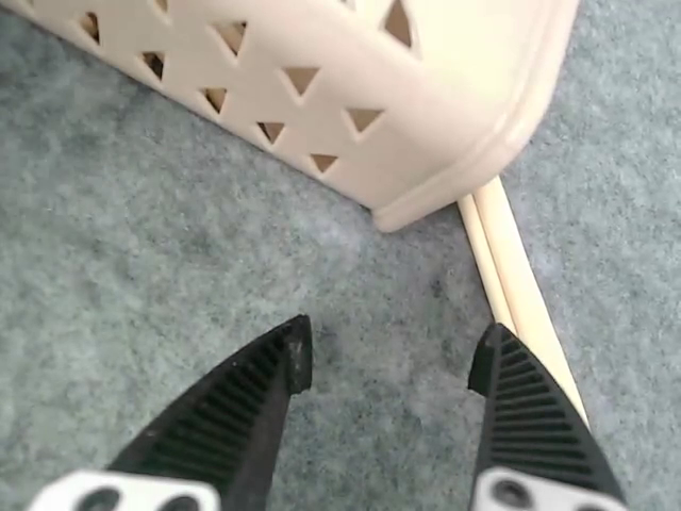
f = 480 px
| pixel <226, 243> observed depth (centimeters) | 14.7 |
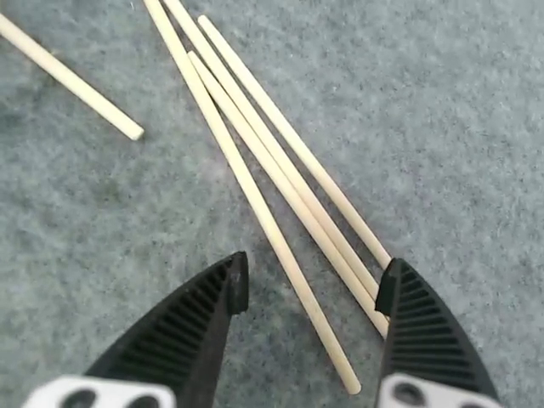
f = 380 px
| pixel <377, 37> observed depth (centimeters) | 19.8 |
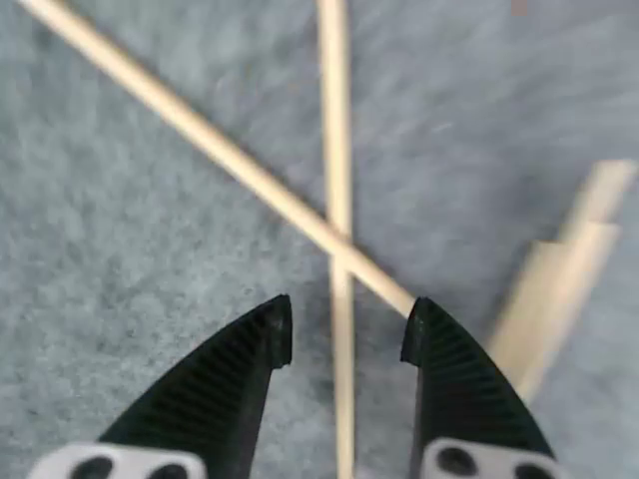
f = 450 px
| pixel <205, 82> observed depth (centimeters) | 12.0 |
